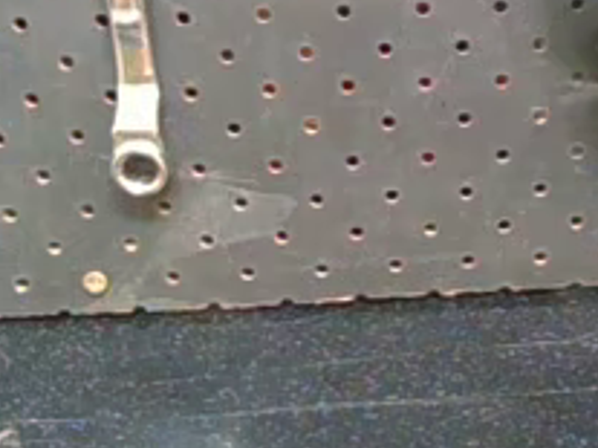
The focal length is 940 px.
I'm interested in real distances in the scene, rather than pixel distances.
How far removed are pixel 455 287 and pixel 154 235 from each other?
0.107 metres

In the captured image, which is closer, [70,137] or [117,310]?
[70,137]

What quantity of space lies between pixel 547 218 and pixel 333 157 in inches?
3.09

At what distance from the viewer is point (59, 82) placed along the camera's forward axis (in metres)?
0.321

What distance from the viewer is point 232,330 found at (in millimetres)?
337

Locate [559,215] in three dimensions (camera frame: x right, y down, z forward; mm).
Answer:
(92, -3, 324)

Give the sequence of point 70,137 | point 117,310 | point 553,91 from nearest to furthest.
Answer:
1. point 553,91
2. point 70,137
3. point 117,310

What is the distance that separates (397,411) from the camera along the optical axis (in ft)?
0.980

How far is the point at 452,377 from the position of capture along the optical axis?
0.308 metres

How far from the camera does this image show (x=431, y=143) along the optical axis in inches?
12.52

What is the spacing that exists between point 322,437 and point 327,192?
8.2cm

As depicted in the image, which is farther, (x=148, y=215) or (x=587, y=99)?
(x=148, y=215)

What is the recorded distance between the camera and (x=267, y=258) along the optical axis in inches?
13.34

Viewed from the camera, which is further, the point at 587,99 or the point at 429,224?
the point at 429,224

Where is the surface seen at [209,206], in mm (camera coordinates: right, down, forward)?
(-29, -7, 333)

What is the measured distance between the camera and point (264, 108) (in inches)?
12.54

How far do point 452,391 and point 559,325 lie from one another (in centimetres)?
4.8

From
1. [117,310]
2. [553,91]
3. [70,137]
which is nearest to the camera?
[553,91]

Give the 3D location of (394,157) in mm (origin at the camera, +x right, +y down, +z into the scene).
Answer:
(33, -23, 321)

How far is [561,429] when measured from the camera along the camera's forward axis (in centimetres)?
28.5

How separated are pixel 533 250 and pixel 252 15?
0.417 ft

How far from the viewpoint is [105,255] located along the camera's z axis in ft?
1.125

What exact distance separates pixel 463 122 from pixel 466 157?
0.013m
